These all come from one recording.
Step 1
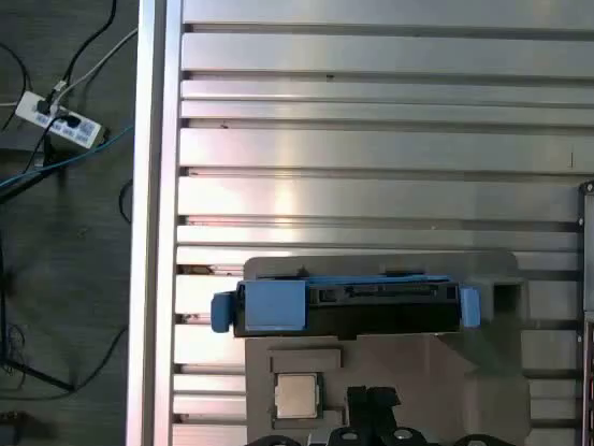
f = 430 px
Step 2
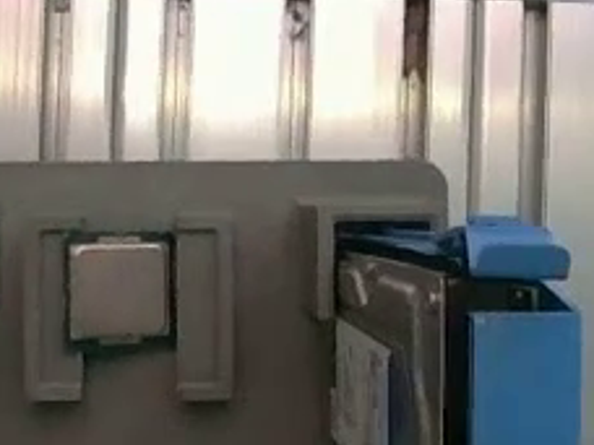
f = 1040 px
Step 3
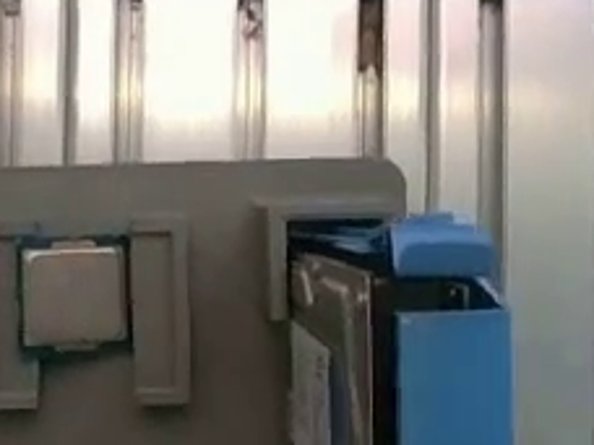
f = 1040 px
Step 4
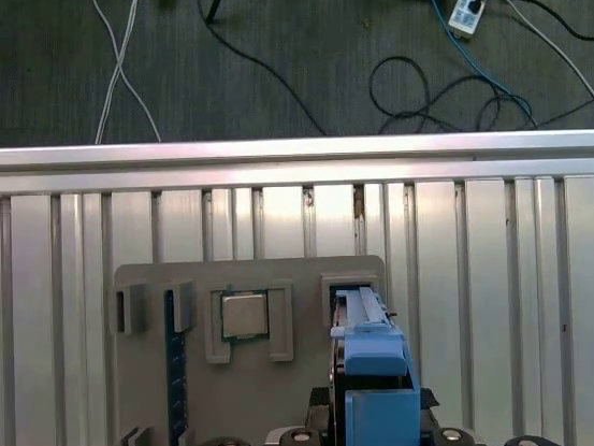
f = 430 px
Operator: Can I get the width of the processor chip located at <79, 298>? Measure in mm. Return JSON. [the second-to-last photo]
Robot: {"answer_mm": 32}
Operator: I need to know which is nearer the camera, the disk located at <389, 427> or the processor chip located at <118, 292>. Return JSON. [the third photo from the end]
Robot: {"answer": "disk"}
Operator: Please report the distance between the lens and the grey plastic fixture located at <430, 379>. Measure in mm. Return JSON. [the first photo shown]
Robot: {"answer_mm": 332}
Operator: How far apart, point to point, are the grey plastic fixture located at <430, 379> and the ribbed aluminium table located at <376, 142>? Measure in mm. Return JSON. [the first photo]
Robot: {"answer_mm": 194}
